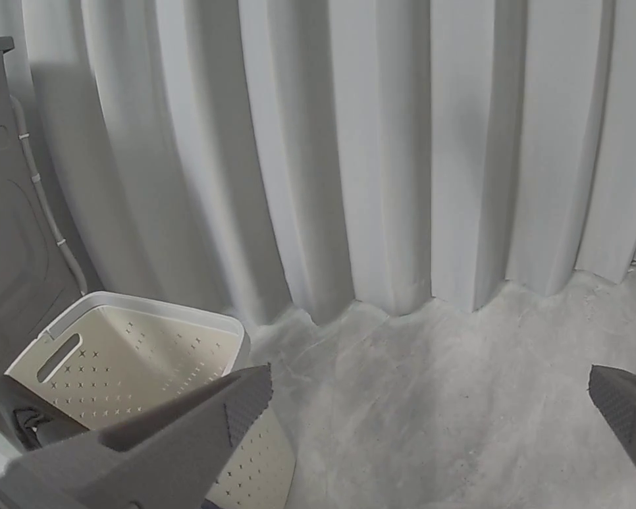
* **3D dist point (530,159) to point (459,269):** 324 mm.
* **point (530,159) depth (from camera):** 666 mm.
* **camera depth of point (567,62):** 499 mm.
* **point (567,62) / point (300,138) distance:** 583 mm.
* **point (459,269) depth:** 801 mm.
